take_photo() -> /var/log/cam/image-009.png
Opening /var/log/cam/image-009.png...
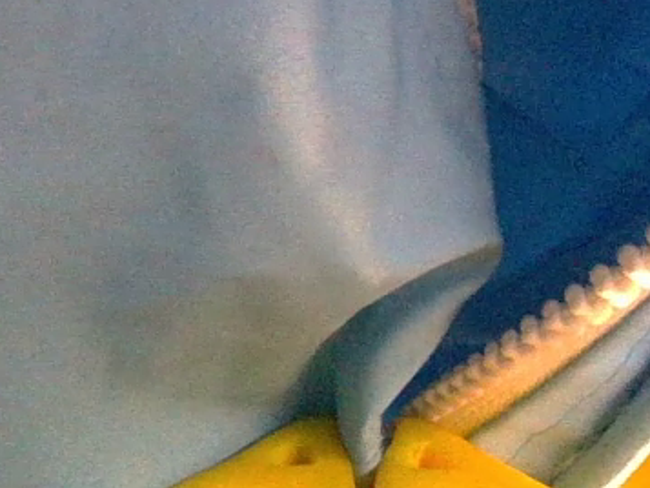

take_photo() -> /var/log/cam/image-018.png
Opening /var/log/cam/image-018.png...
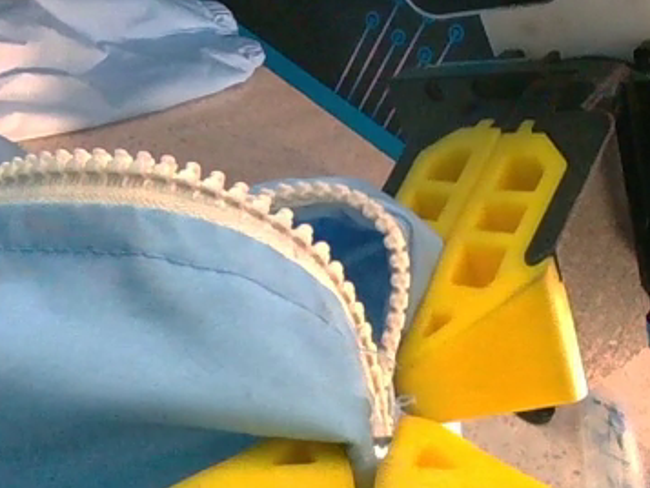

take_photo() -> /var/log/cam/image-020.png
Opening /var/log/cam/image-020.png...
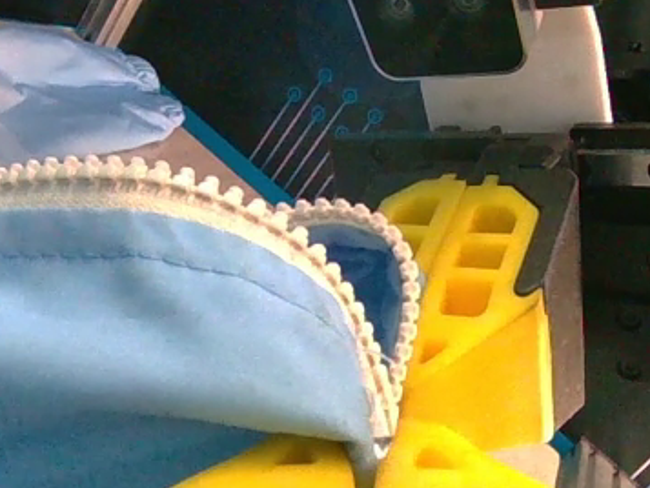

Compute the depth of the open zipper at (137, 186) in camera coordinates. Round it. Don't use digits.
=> three inches
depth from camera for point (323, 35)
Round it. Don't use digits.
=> thirty-two inches
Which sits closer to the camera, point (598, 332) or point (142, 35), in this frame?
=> point (598, 332)
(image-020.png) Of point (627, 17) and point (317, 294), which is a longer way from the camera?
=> point (627, 17)
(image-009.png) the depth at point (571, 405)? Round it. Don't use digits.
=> three inches
